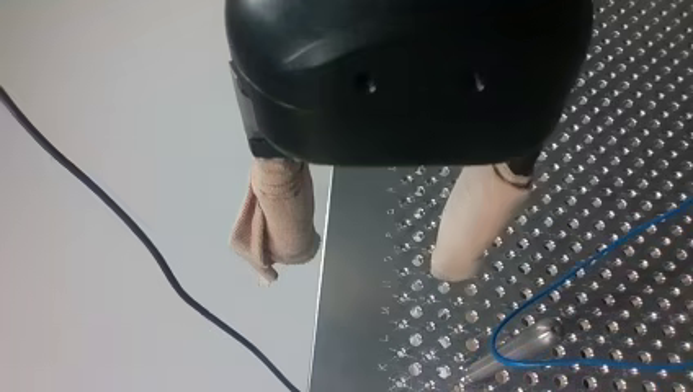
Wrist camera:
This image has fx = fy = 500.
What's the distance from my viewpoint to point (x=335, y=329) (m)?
0.361
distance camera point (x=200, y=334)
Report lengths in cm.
36.8
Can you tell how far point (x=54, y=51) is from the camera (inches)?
18.7
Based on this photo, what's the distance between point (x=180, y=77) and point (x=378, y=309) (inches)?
11.0
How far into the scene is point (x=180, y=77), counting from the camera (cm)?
45.9
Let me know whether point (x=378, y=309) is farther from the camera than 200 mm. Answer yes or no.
yes
